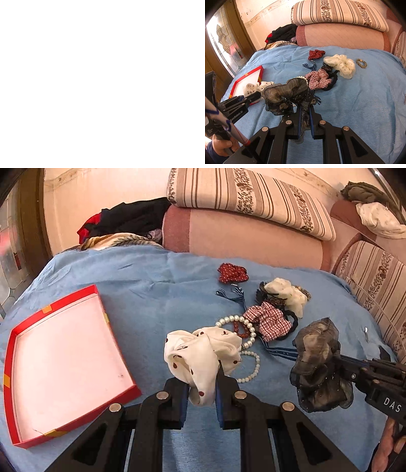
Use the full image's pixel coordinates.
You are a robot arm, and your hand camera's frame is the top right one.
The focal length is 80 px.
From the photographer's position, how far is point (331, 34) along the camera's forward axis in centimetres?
41.3

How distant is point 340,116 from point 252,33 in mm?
1473

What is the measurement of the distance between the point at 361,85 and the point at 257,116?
385 millimetres

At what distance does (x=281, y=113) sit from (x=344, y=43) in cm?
55.7

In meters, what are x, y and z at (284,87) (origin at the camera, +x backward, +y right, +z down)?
(-0.115, -0.030, 0.000)

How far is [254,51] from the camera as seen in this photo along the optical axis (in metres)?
0.993

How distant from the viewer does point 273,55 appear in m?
0.528

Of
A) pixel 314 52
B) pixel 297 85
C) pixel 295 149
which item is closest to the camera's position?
pixel 297 85

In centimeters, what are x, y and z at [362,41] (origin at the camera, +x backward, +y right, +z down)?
(-34.6, 40.4, -31.3)

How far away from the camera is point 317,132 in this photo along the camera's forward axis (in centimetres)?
6.5

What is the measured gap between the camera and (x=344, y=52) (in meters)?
0.361

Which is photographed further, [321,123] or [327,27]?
[327,27]

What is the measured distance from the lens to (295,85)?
0.393ft

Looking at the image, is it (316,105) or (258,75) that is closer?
(316,105)

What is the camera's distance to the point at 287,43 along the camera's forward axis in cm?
57.6

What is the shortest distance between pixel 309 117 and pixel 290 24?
856 mm

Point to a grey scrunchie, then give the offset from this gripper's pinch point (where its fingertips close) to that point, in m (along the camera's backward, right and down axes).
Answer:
(285,93), offset (0.015, -0.029, -0.027)

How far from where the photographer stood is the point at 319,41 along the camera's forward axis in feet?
1.567
